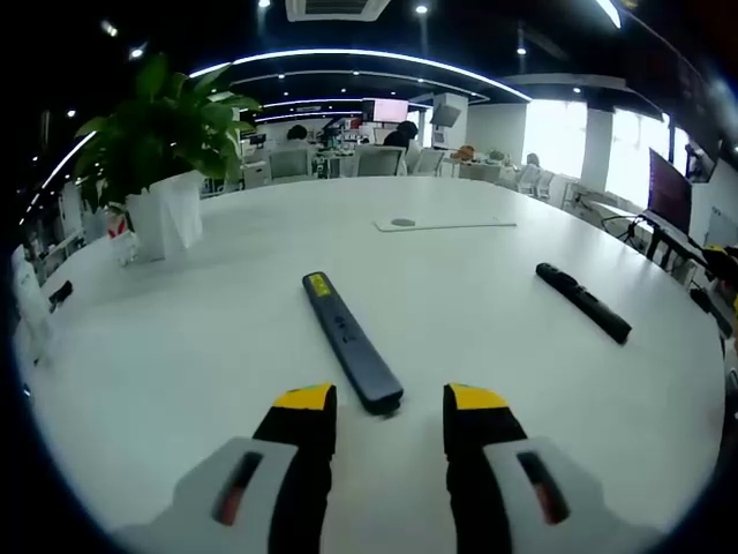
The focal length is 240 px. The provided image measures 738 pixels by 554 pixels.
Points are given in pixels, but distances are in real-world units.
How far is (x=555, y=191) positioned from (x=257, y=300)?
5037 mm

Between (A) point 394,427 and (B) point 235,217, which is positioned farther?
(B) point 235,217

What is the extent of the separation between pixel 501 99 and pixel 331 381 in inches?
254.13

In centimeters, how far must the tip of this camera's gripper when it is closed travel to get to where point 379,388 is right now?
1.0

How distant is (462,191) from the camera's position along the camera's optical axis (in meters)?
0.721

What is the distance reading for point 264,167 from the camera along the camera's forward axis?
2.186m

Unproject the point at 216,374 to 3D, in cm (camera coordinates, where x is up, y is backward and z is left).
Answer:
(-6.6, -13.1, 11.9)

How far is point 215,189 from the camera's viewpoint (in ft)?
7.669

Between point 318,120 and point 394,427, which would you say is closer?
point 394,427

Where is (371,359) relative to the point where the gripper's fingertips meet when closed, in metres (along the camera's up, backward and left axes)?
(0.002, -0.019, 0.005)

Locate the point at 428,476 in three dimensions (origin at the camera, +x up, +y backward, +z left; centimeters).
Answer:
(-9.7, -9.0, -2.2)

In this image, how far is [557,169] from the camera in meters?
3.417

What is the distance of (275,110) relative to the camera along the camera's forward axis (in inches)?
183.08

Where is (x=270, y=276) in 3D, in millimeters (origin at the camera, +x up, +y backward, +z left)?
(5, -244, 125)

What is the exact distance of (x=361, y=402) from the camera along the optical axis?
125 millimetres

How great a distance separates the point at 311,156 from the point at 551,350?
2.499m

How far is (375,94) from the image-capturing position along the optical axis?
517.7 centimetres

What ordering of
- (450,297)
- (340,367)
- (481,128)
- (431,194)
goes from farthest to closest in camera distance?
1. (481,128)
2. (431,194)
3. (450,297)
4. (340,367)

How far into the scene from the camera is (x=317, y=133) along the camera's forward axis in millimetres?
5117

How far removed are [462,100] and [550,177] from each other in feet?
11.802

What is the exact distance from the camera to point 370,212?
1.466 feet

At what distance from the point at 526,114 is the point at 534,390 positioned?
19.240 ft

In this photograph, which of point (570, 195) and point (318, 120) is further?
point (318, 120)

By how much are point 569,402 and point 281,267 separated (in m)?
0.302

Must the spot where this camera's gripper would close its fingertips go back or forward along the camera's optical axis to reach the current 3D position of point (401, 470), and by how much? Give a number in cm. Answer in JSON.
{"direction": "back", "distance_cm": 3.1}

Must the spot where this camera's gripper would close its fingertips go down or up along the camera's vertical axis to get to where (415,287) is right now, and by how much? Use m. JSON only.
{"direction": "up", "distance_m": 0.043}

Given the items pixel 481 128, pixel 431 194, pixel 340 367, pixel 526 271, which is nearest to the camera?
pixel 340 367
